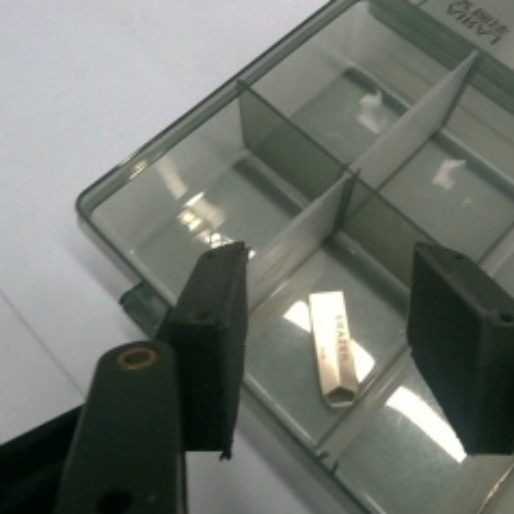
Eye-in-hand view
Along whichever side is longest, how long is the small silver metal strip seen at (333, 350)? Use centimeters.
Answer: 4 centimeters
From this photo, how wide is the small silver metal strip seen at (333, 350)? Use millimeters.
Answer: 12 millimeters
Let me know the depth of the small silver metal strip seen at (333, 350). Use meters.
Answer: 0.15 meters
